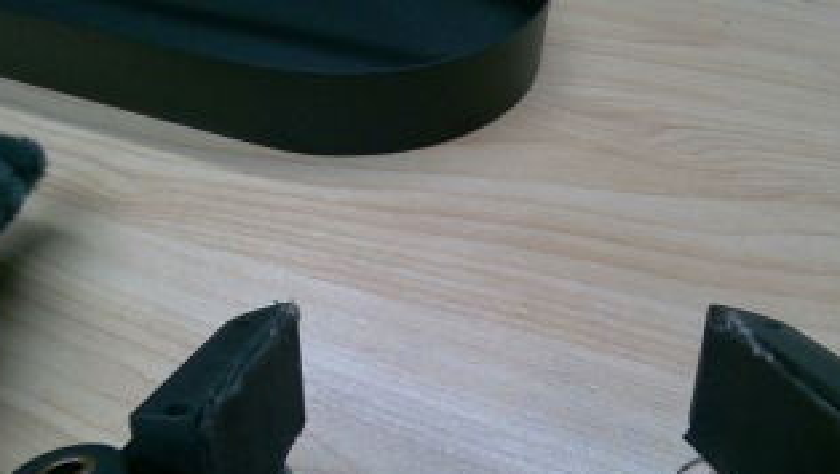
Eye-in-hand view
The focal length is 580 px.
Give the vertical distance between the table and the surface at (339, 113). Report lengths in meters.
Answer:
0.017 m
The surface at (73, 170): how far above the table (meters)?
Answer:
0.000 m
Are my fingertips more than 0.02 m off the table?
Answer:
yes
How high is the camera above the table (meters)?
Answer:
0.124 m
